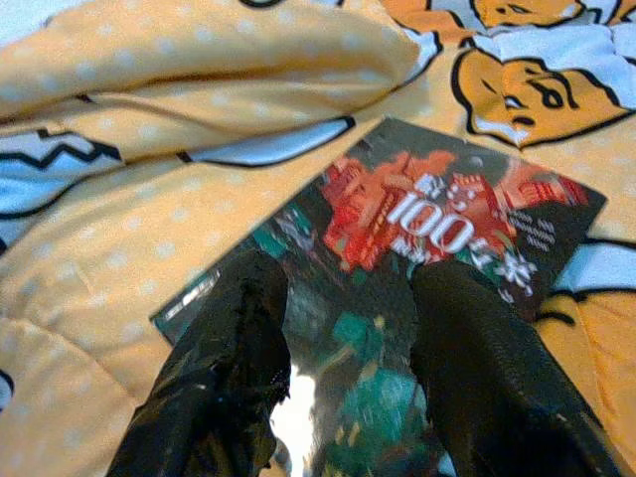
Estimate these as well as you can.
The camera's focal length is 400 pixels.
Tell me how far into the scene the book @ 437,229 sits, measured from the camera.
21.2 cm
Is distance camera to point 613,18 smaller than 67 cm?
Yep
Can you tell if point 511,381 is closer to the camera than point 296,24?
Yep
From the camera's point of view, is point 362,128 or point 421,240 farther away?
Point 362,128
